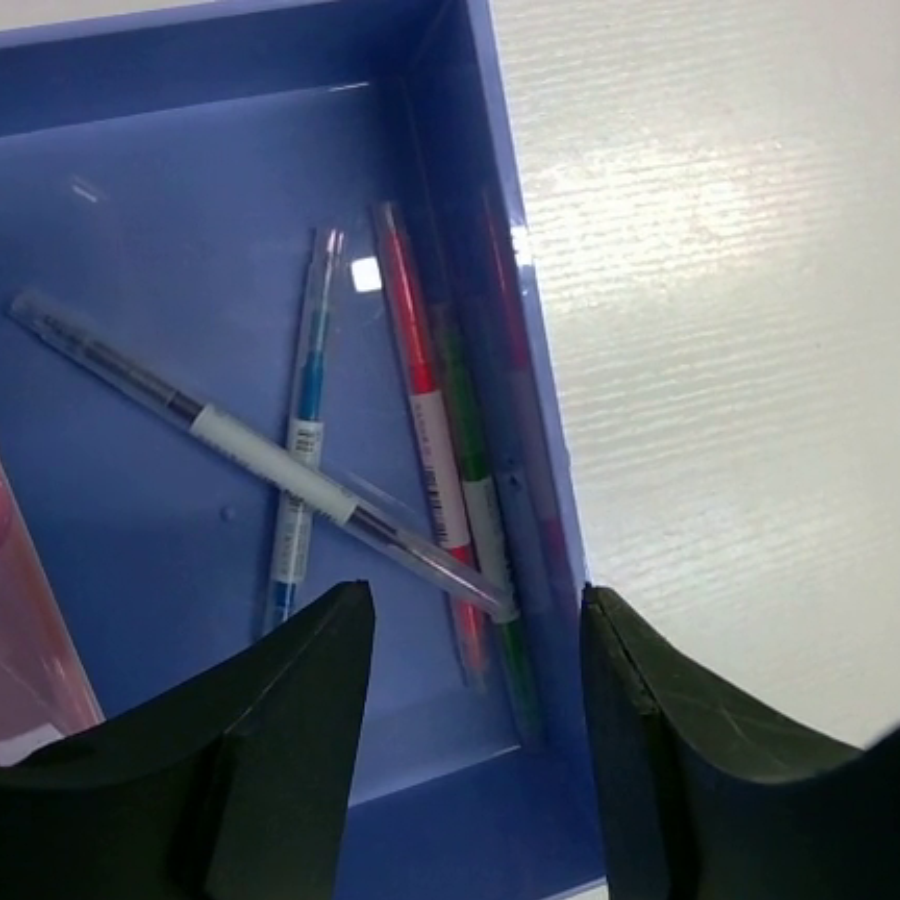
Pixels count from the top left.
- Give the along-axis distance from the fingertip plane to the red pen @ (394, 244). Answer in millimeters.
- 123 mm.
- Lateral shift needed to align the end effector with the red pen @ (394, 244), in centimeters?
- Left by 2.4 cm.
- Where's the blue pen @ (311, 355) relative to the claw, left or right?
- Left.
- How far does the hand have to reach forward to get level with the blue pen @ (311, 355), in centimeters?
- 10.0 cm.
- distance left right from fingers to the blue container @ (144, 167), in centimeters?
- Left by 8.7 cm.
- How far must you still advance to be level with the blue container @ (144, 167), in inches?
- 4.8 in.
